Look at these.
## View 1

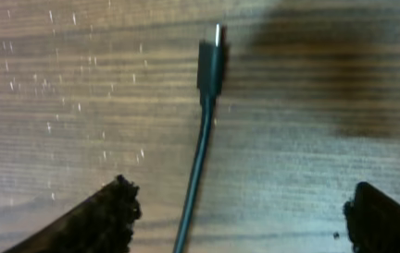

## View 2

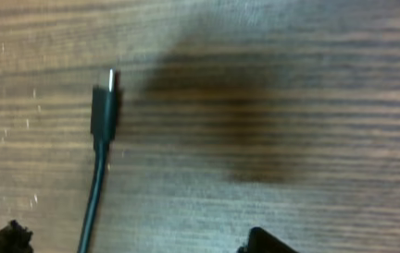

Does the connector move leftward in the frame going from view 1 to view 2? yes
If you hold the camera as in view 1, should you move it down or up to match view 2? up
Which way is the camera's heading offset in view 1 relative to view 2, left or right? left
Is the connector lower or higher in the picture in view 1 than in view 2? higher
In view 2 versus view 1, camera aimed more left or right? right
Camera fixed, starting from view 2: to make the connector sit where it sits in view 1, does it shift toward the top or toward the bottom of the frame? toward the top
